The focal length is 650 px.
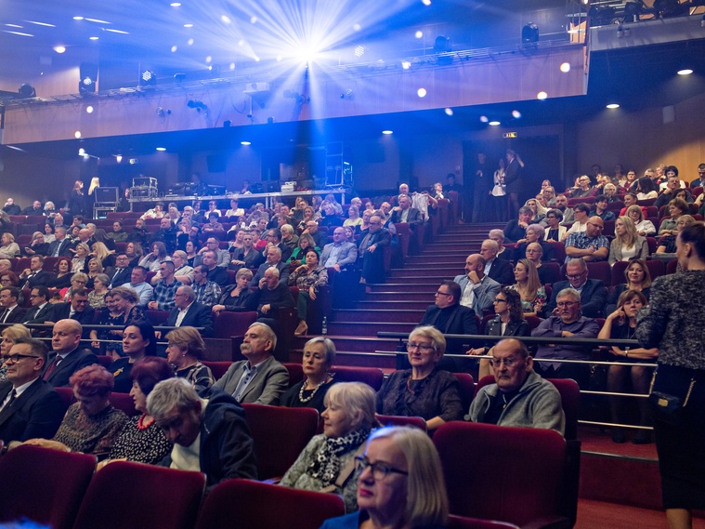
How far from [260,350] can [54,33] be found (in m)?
13.2

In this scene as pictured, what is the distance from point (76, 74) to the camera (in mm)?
14571

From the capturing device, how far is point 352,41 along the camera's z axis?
12.8 meters

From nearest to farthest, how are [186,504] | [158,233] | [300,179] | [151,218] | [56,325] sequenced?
[186,504]
[56,325]
[158,233]
[151,218]
[300,179]

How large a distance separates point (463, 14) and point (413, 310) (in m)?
8.81

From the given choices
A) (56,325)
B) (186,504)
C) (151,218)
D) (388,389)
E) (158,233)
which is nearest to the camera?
(186,504)

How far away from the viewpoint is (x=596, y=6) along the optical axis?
762 centimetres

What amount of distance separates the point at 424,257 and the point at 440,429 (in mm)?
5254

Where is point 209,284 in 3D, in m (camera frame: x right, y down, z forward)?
(-1.26, 0.17, 5.67)

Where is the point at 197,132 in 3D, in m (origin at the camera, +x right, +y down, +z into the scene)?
(-2.95, -2.50, 12.22)

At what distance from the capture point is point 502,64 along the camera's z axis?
393 inches

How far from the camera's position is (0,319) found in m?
5.91

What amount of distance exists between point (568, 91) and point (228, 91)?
5850 millimetres

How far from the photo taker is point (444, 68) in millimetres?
10394

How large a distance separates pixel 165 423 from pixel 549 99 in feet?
29.0

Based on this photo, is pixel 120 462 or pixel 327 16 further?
pixel 327 16

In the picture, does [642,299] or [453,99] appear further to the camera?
[453,99]

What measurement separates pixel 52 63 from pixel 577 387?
15.3 meters

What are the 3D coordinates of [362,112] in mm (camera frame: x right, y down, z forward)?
(171, -2549, 10897)

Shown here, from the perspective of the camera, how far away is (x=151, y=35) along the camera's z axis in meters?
13.9

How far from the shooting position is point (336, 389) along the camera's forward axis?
2.11 metres

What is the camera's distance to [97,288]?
18.9 feet

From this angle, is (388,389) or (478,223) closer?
(388,389)
